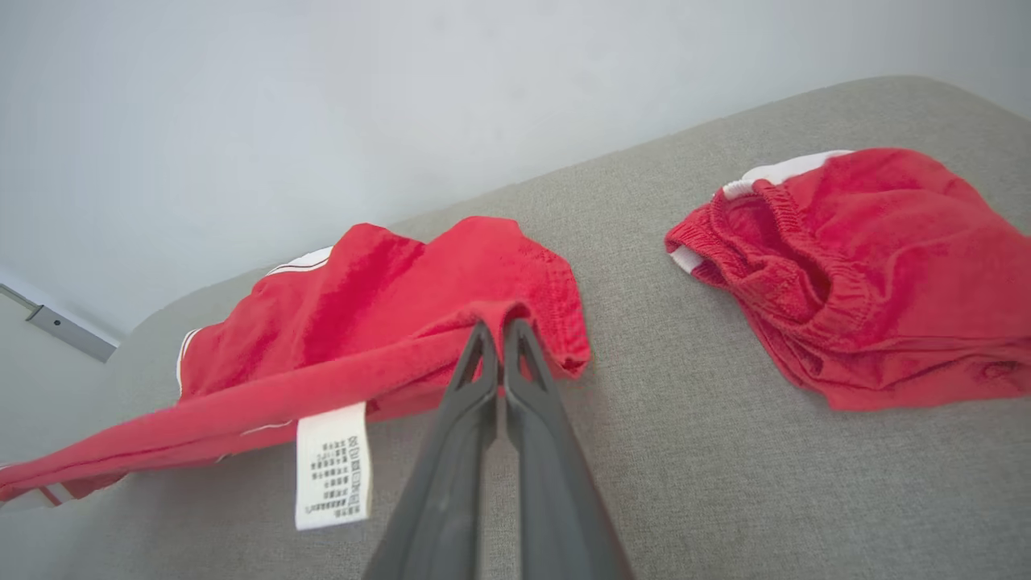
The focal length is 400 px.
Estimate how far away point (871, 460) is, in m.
0.164
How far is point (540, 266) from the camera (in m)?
0.278
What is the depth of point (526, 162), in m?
0.564
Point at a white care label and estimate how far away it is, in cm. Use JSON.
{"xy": [334, 466], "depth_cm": 11.1}
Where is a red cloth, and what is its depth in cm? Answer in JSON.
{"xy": [867, 260], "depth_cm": 17.7}
